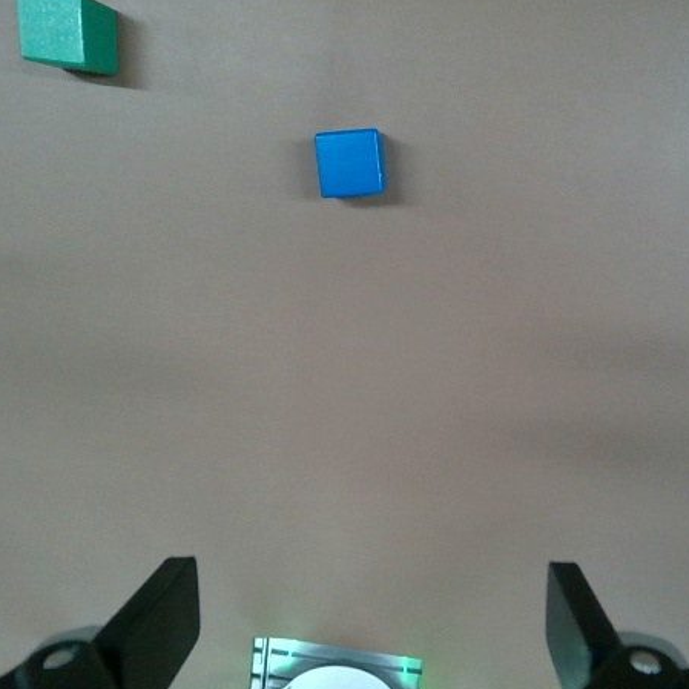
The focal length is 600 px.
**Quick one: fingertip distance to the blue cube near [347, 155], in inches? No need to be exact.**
15 in

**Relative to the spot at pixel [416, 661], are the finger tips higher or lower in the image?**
higher

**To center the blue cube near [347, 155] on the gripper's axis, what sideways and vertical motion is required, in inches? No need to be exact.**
2 in left / 7 in up

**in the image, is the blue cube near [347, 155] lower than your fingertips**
no

